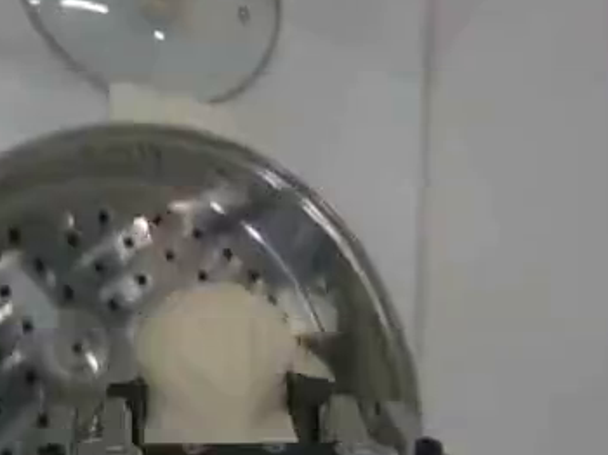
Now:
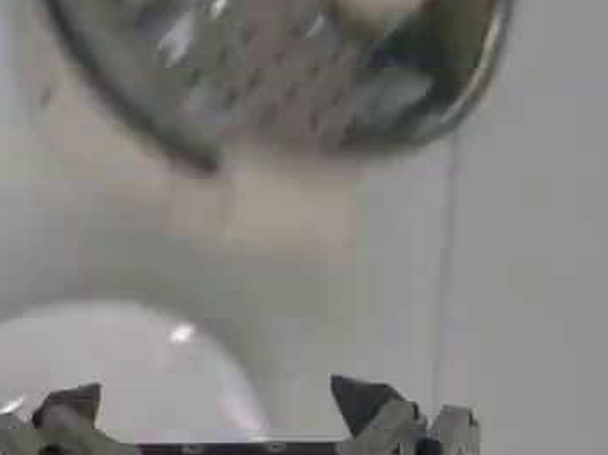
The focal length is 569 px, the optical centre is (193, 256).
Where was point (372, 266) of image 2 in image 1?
out of view
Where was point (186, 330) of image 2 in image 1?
out of view
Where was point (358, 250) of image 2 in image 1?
out of view
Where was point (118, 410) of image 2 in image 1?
out of view
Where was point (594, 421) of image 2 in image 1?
out of view
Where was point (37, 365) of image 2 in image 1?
out of view
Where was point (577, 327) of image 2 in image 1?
out of view
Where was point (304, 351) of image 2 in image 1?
out of view
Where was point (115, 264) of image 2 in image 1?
out of view
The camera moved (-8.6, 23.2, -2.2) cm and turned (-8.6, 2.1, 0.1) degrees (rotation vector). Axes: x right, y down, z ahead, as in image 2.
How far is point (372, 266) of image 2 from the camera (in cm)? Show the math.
Same point in image 1: out of view, so can't triangulate
Depth by eye ≈ 56.0 cm
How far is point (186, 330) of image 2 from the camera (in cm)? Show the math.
Same point in image 1: out of view, so can't triangulate
Depth by eye ≈ 44.8 cm
